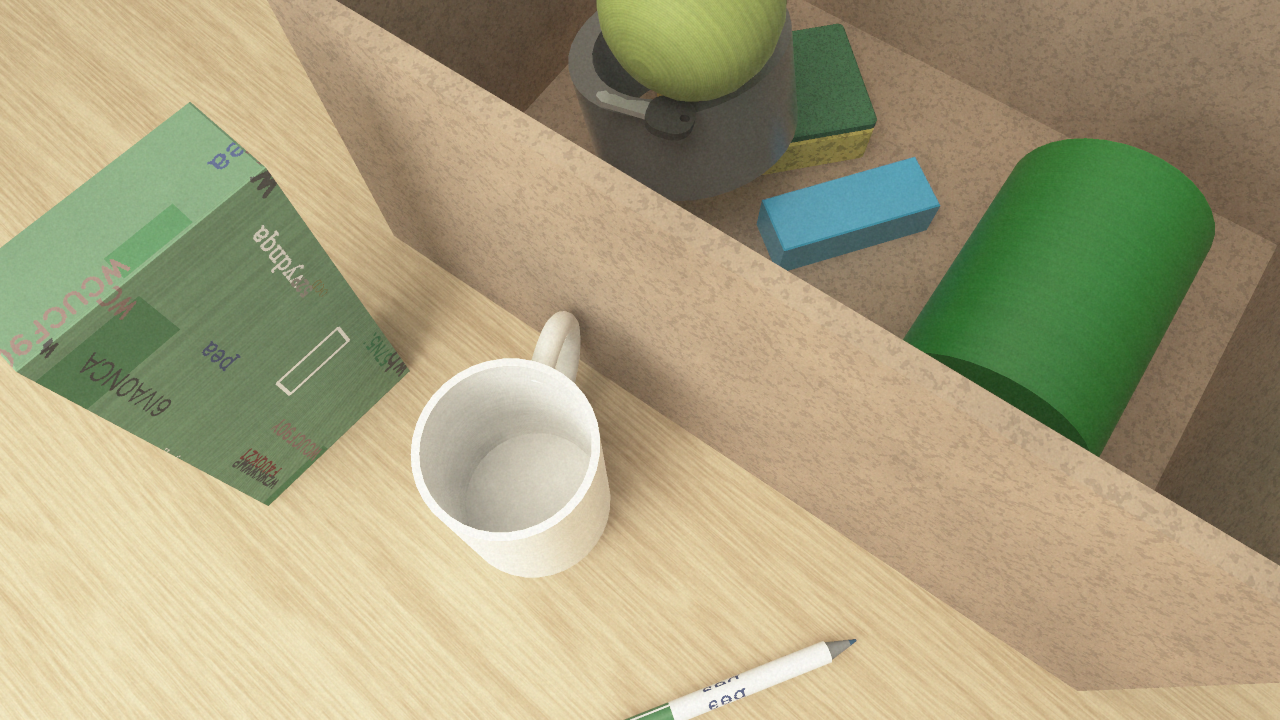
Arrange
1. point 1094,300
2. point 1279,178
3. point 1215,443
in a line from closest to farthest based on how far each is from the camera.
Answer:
point 1094,300 → point 1215,443 → point 1279,178

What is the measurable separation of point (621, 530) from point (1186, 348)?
28.4cm

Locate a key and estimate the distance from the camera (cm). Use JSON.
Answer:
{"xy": [655, 114], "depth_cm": 34.5}

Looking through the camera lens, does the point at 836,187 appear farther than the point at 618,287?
Yes

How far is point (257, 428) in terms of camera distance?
351 millimetres

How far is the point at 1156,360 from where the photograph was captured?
419mm

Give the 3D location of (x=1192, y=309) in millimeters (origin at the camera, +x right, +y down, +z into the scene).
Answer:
(270, -25, 429)

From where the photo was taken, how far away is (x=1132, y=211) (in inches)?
12.67

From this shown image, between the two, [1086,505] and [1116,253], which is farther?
[1116,253]

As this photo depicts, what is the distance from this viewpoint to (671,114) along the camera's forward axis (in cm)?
34.5

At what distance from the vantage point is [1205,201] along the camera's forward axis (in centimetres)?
33.3

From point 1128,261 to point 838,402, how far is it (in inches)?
5.03

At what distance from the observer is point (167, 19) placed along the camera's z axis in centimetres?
50.6

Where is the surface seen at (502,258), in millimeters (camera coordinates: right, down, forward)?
(-58, -43, 372)

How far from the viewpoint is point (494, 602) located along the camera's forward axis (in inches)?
15.09

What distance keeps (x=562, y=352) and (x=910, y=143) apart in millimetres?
225

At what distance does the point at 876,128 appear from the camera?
18.49 inches

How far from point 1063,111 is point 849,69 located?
0.379 ft
